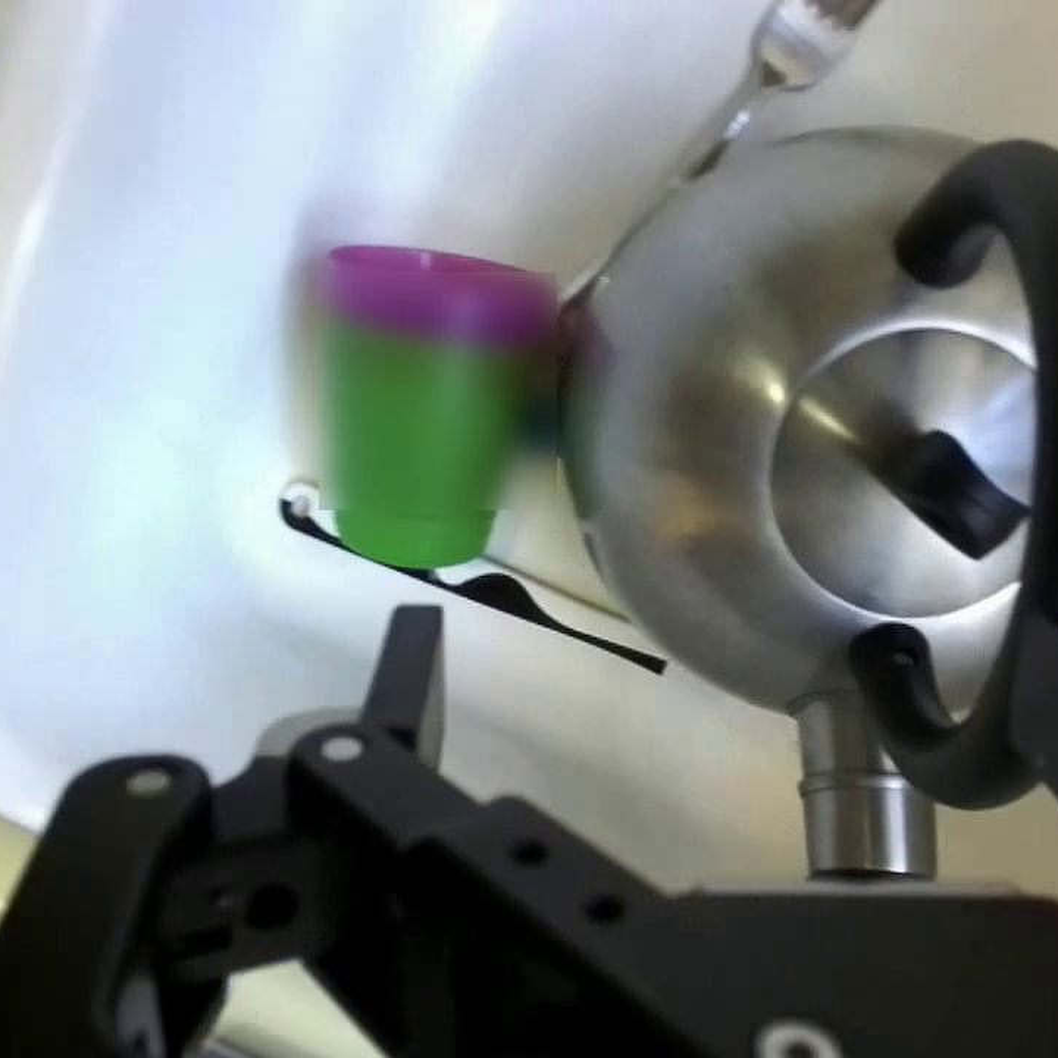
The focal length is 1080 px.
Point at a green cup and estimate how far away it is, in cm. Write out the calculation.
Position in the image: (438, 318)
Endpoints: (324, 396), (522, 424)
Apparent size = √((522 - 324)² + (424 - 396)²) = 200 px
Actual size ≈ 6.7 cm
Distance from the camera = focal length × actual size / apparent size = 1080 × 6.7 / 200 = 36.2 cm
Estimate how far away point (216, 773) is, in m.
0.330
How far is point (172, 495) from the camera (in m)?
0.390
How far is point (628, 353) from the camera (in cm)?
27.9
